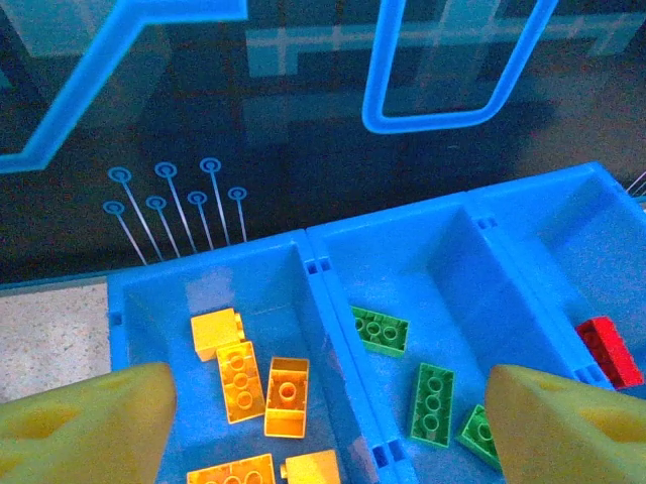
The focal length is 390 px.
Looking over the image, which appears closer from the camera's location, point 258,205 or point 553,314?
point 553,314

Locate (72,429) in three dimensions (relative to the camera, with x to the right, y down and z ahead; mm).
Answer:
(-41, 30, 63)

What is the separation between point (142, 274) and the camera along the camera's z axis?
292 millimetres

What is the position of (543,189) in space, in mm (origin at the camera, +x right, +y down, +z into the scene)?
(212, -50, 375)

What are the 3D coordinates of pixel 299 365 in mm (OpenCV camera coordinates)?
(-21, 110, 347)

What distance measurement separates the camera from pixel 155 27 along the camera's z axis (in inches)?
9.32

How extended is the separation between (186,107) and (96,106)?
60 mm

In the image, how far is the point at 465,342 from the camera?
1.277ft

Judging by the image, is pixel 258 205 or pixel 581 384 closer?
pixel 581 384

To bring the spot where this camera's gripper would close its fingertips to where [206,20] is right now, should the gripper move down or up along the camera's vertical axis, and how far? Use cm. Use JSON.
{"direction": "up", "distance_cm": 17.0}

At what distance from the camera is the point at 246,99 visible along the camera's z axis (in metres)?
0.291

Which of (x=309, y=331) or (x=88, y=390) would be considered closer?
(x=88, y=390)

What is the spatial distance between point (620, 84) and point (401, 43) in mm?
229

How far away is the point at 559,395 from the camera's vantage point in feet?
0.236

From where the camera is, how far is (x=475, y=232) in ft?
1.119

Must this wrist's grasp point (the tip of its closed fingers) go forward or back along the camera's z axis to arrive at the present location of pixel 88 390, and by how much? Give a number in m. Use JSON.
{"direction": "back", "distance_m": 0.018}

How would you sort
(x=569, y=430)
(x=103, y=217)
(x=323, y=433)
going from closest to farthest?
(x=569, y=430) → (x=323, y=433) → (x=103, y=217)

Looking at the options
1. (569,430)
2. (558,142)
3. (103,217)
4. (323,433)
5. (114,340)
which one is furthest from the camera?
(558,142)

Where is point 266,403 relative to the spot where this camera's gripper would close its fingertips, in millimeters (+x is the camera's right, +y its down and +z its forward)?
(-45, 94, 215)

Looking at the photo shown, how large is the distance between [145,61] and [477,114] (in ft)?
0.894

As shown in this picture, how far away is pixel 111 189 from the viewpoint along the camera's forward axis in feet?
1.097

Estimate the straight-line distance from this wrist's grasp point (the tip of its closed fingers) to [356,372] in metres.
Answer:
0.177

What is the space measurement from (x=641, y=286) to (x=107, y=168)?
1.637 ft

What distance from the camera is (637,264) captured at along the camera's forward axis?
37.7 cm

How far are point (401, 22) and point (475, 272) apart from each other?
217 mm

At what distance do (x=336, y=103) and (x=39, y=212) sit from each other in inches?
10.75

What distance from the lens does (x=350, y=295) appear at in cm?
40.6
